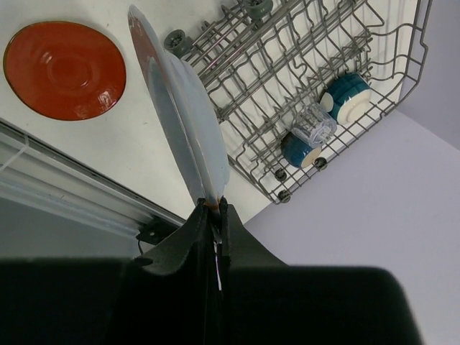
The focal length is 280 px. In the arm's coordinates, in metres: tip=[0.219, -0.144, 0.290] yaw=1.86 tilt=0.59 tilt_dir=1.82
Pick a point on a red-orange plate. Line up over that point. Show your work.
Red-orange plate: at (65, 68)
Where the gripper would land: (80, 16)
Gap right in the image: about -0.037 m
Gap up in the image: about -0.044 m
Image right, in the arm's axes = (cos(yaw), sin(yaw)) = (cos(1.86), sin(1.86)) = (-0.285, 0.958)
Image up, in the arm's axes = (-sin(yaw), cos(yaw)) = (-0.958, -0.285)
Move = gap right * image right + gap up * image up = -0.037 * (-0.285, 0.958) + (-0.044) * (-0.958, -0.285) = (0.053, -0.023) m
Goal = tip + move = (0.219, -0.144) + (0.053, -0.023) = (0.272, -0.167) m
Length of the move = sqrt(0.053^2 + (-0.023)^2) = 0.058 m
Already lined up (within 0.02 m)? 0.058 >= 0.02, so no
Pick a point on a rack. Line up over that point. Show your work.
Rack: at (257, 66)
Where the gripper would land: (80, 16)
Gap right in the image: about 0.236 m
Gap up in the image: about -0.128 m
Image right, in the arm's axes = (cos(yaw), sin(yaw)) = (cos(1.86), sin(1.86)) = (-0.285, 0.958)
Image up, in the arm's axes = (-sin(yaw), cos(yaw)) = (-0.958, -0.285)
Move = gap right * image right + gap up * image up = 0.236 * (-0.285, 0.958) + (-0.128) * (-0.958, -0.285) = (0.055, 0.263) m
Goal = tip + move = (0.219, -0.144) + (0.055, 0.263) = (0.274, 0.119) m
Length of the move = sqrt(0.055^2 + 0.263^2) = 0.269 m
Already lined up (within 0.02 m)? 0.269 >= 0.02, so no
